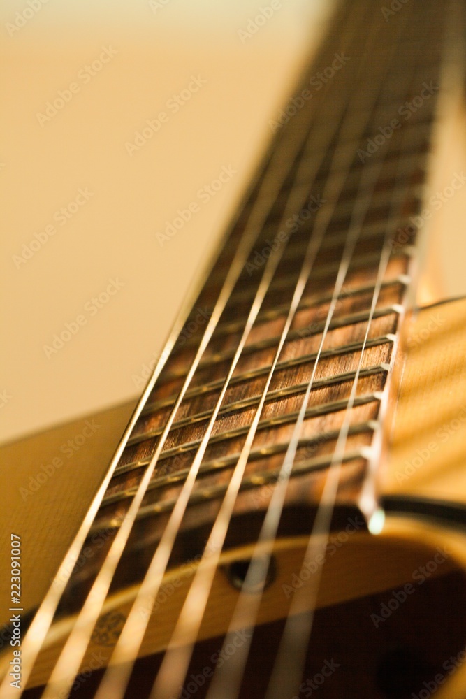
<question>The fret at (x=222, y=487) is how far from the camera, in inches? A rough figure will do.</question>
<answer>8</answer>
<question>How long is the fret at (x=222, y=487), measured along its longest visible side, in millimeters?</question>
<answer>54</answer>
